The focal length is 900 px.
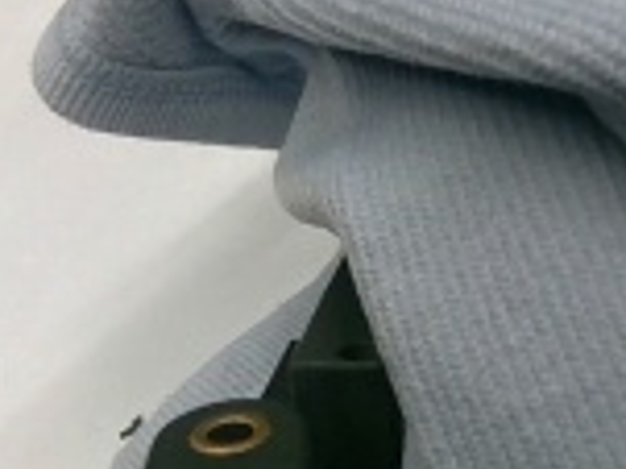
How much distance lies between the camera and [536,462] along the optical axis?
70 mm

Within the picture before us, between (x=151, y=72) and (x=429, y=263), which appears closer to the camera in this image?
(x=429, y=263)

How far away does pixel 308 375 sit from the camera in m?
0.08

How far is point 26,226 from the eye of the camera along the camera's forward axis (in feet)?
0.99

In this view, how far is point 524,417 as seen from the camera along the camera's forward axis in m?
0.07

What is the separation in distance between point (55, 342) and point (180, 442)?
0.20 meters

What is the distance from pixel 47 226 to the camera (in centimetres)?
29.9

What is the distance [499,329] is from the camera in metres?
0.07

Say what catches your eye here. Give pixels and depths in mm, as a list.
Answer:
- cloth [590, 201]: 77 mm

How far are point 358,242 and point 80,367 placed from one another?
0.19 m

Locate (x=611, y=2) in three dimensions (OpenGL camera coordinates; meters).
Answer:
(0.025, 0.019, -0.073)

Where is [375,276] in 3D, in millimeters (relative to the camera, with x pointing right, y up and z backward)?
(6, -4, -82)

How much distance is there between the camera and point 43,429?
0.25m

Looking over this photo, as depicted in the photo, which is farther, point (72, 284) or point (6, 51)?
point (6, 51)

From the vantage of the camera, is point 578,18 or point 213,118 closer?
point 578,18

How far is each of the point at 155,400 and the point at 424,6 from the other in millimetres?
186

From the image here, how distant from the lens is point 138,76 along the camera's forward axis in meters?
0.14
